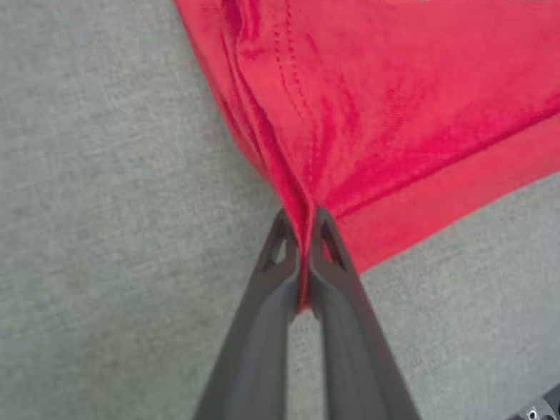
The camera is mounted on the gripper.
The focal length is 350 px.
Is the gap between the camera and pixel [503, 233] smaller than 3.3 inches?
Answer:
no
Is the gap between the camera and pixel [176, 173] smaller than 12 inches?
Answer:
yes
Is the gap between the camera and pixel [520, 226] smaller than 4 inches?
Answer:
no
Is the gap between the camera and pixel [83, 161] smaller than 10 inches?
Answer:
yes
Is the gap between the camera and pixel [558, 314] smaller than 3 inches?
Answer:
no
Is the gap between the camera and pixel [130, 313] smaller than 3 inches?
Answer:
no
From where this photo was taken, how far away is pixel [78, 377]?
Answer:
5.0 inches
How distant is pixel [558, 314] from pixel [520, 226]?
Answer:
1.9 inches
